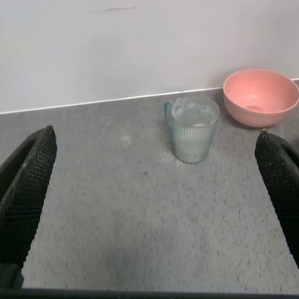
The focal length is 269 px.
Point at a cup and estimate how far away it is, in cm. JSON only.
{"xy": [192, 129], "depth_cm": 45.2}
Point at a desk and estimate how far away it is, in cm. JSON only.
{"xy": [121, 191], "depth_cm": 49.8}
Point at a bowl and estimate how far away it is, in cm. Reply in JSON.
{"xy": [261, 96], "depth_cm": 58.6}
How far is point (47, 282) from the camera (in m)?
0.400
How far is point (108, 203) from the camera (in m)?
0.484
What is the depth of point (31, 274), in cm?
41.0
